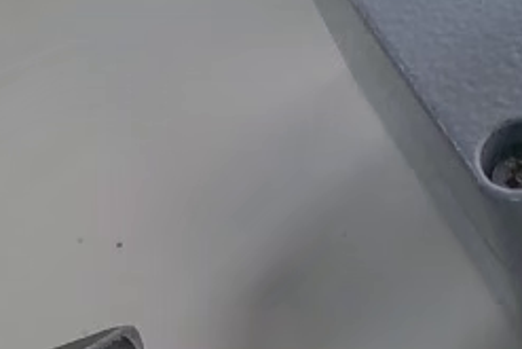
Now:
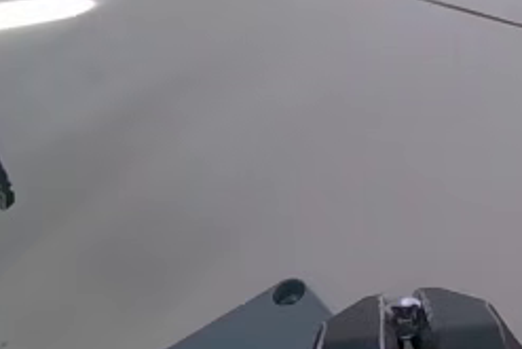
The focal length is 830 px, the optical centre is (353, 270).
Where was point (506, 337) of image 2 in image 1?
on the gripper
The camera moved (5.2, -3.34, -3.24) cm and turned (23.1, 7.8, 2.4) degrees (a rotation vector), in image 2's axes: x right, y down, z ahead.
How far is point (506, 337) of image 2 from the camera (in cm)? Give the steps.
In image 1: it moves with the camera, so can't triangulate
Estimated depth ~ 7.9 cm
